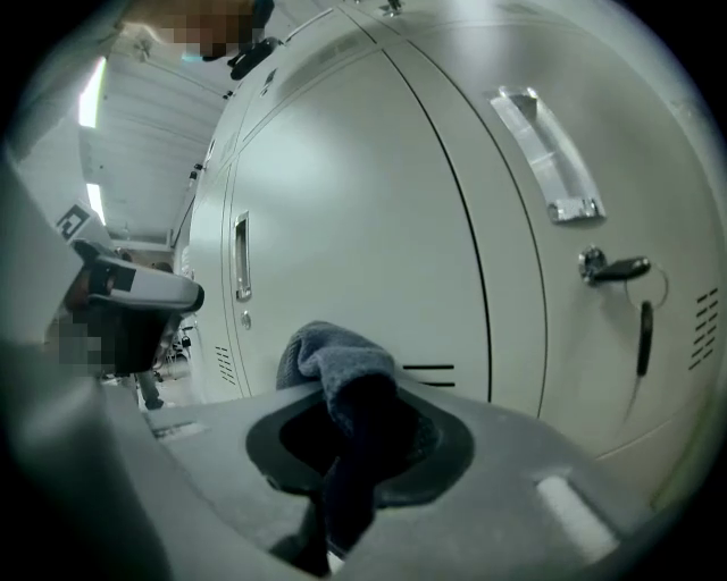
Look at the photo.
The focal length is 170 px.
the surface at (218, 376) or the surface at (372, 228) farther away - the surface at (218, 376)
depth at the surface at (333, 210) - 11.8 cm
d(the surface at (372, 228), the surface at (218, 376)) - 37.7 cm
